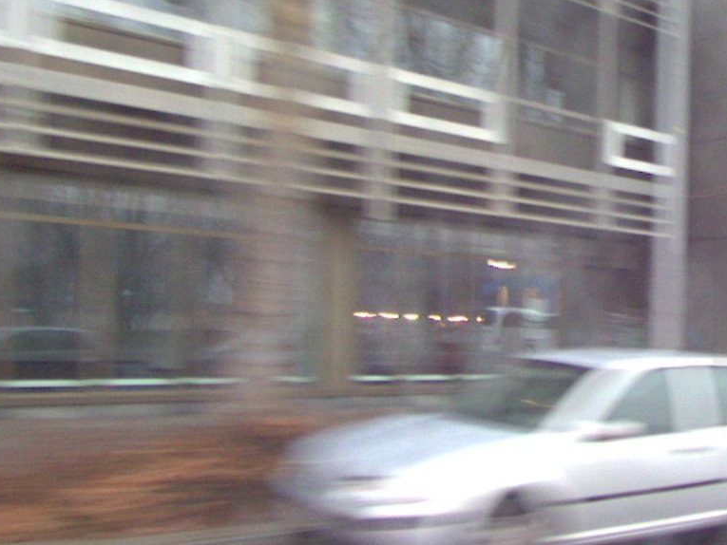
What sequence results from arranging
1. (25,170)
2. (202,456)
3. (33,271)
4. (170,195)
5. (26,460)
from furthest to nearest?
(33,271) → (170,195) → (25,170) → (202,456) → (26,460)

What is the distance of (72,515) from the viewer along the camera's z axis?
6.87 m

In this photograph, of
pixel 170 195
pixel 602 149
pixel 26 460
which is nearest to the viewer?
pixel 26 460

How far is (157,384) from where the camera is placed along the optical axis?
14.7m

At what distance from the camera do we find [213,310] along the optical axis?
28.8 metres

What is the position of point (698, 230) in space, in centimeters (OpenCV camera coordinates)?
(681, -89, 1844)

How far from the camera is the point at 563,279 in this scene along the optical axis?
2194 cm

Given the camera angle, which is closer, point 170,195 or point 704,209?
point 170,195

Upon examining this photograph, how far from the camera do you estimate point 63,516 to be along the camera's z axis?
6941 millimetres

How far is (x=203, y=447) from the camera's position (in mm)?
7636

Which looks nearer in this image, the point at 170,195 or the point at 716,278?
the point at 170,195

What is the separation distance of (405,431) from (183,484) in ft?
6.36

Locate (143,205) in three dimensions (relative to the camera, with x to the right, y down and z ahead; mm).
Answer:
(-3167, -933, 15317)

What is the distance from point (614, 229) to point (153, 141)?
9726 mm

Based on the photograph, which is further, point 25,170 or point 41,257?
point 41,257

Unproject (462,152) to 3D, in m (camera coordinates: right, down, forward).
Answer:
(1.69, -1.93, 16.00)

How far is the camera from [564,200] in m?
17.2

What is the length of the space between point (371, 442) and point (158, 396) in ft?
29.6

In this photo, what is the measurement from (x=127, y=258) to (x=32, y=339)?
123 inches

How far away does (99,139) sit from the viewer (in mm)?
13241

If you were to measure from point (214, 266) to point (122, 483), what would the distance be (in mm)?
21791

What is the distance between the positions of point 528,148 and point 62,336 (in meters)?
14.4

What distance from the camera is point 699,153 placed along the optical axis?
18.6 metres
